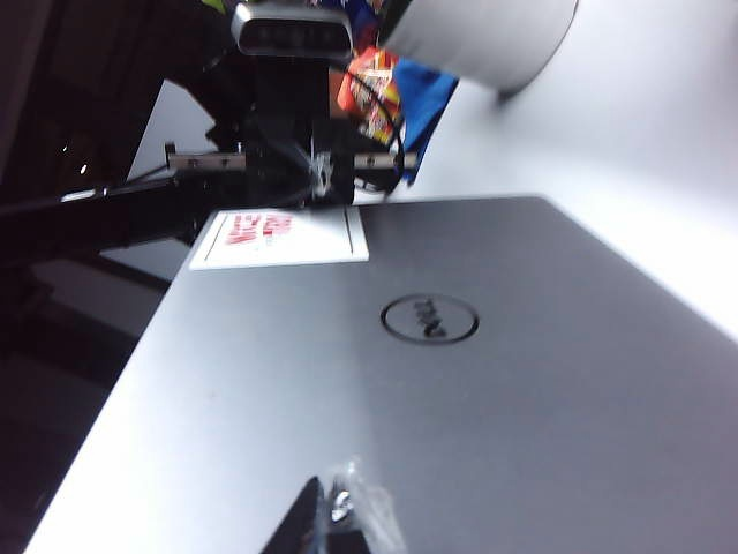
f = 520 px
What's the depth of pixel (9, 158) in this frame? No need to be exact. About 230 centimeters.
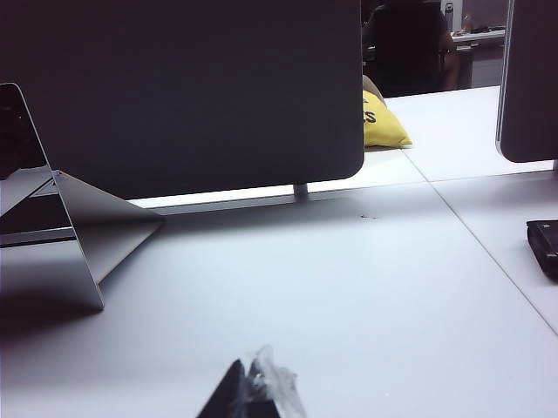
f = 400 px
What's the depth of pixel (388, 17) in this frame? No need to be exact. About 308 centimeters.
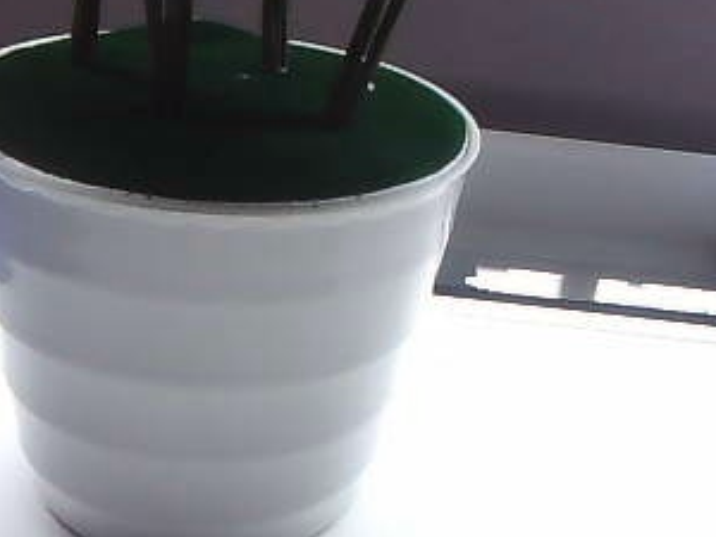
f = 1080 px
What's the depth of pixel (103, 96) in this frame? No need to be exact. About 34 centimeters.
